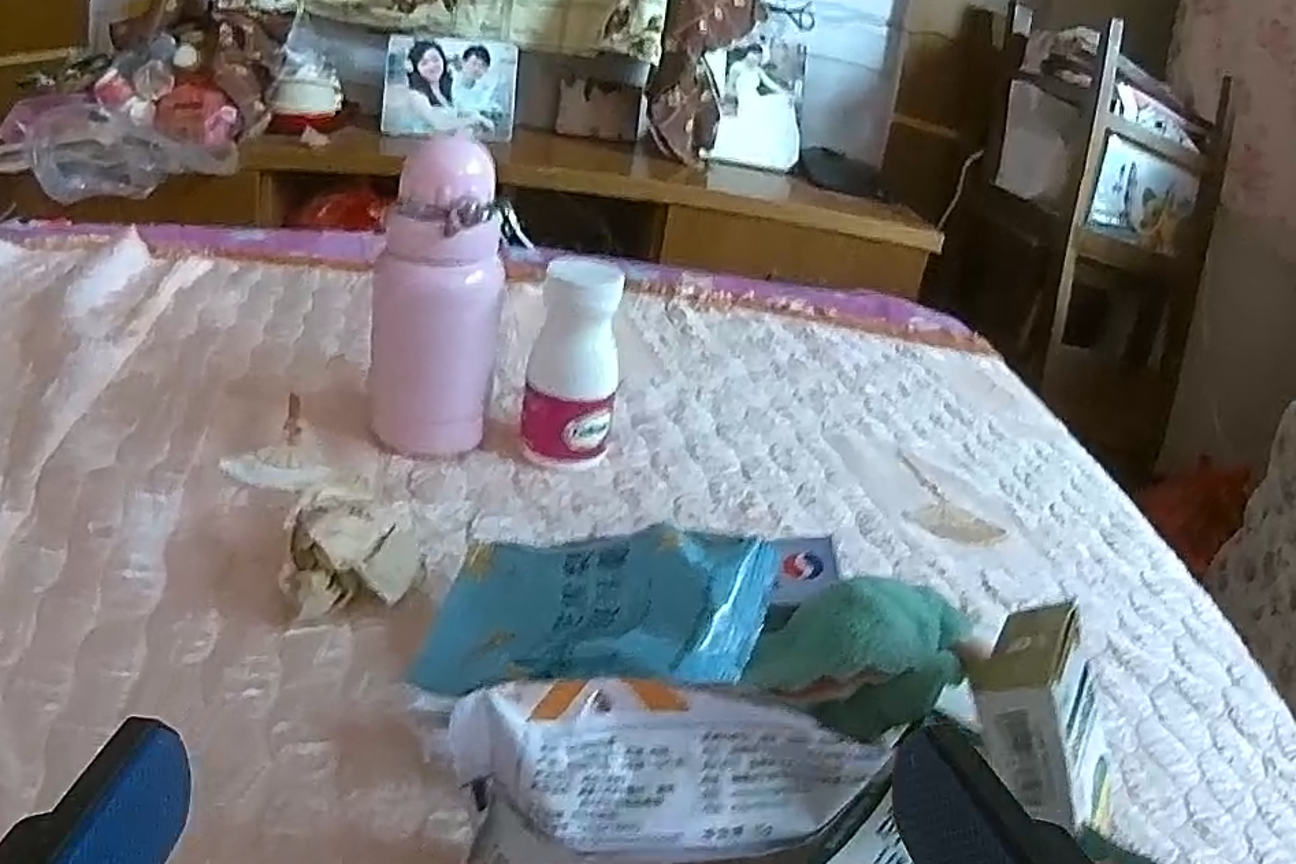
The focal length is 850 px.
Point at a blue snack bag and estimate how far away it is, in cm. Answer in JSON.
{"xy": [595, 615], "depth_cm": 29.9}
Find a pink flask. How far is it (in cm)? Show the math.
Location: (434, 307)
Edges: (373, 289), (502, 300)
Size in pixels = √((502 - 373)² + (300 - 289)²) = 129 px
True size ≈ 6.5 cm
Distance from the camera = focal length × true size / size in pixels = 850 × 6.5 / 129 = 42.8 cm
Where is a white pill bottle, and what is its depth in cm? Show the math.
Location: (575, 369)
Edges: (558, 462), (591, 261)
Size in pixels = √((591 - 558)² + (462 - 261)²) = 204 px
True size ≈ 10.6 cm
Distance from the camera = focal length × true size / size in pixels = 850 × 10.6 / 204 = 44.2 cm
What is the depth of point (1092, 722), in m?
0.239
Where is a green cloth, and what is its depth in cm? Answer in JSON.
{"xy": [869, 649], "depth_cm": 25.9}
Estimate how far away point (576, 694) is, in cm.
21.6
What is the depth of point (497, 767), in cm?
20.7
